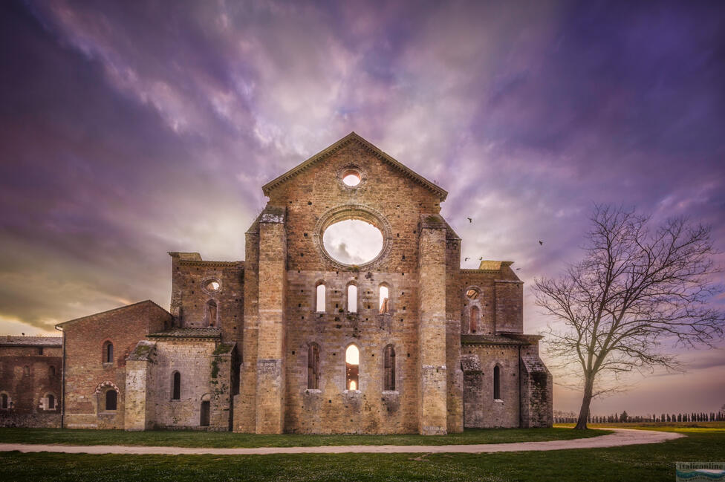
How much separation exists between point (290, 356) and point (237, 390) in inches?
143

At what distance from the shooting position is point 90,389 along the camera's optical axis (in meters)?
22.8

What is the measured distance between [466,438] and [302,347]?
8349 mm

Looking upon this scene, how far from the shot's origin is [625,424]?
3319cm

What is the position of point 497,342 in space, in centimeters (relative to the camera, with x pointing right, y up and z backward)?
(781, -585, -2511)

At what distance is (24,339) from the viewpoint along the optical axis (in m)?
25.3

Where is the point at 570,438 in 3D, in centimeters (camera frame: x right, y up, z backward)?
(863, -818, -1794)

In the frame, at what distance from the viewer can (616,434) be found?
20.2 metres

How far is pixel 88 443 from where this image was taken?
15406 mm

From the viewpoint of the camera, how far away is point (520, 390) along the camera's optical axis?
81.4 ft

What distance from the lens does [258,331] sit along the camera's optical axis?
779 inches

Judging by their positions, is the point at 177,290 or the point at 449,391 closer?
the point at 449,391

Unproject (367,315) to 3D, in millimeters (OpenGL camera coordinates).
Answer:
(239, -3675, -21438)

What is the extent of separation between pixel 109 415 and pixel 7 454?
1014 centimetres

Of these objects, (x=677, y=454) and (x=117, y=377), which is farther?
(x=117, y=377)

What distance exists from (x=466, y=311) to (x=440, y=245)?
28.1ft

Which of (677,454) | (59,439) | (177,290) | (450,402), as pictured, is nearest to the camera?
(677,454)

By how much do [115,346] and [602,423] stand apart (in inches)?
1424

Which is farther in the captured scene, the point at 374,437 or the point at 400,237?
the point at 400,237

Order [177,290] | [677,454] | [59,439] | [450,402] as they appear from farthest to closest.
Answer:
1. [177,290]
2. [450,402]
3. [59,439]
4. [677,454]

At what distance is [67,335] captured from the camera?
2328 cm

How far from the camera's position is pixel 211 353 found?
22.4 m

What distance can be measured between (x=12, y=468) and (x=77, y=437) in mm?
7449
